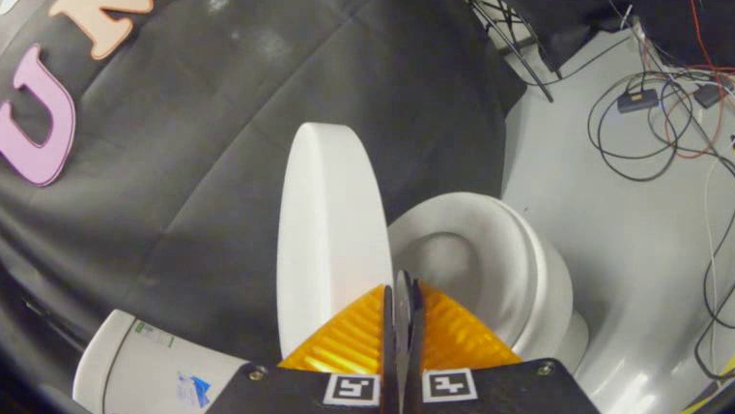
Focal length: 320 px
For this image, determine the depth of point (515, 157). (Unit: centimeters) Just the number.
95.5

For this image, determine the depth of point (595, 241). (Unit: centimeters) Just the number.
57.1

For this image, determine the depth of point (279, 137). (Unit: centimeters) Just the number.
63.6

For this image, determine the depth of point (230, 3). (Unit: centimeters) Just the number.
52.4

